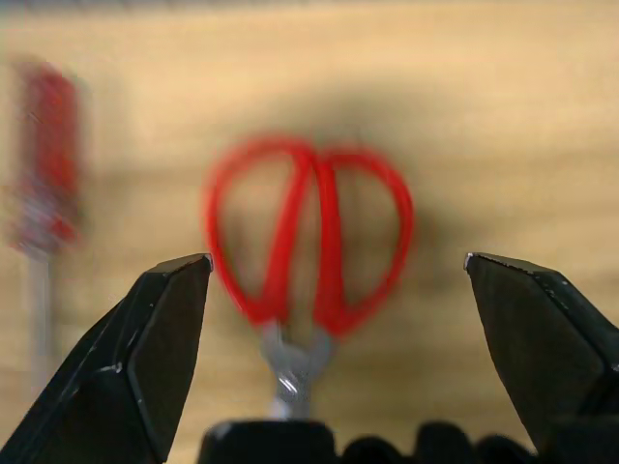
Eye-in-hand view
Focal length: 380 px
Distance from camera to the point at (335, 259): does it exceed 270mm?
no
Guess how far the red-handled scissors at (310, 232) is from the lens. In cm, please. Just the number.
15.7
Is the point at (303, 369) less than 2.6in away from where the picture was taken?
no
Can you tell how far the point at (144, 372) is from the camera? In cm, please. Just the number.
6.4
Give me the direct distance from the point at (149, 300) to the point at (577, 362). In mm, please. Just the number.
77
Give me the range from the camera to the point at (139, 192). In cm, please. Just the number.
16.3
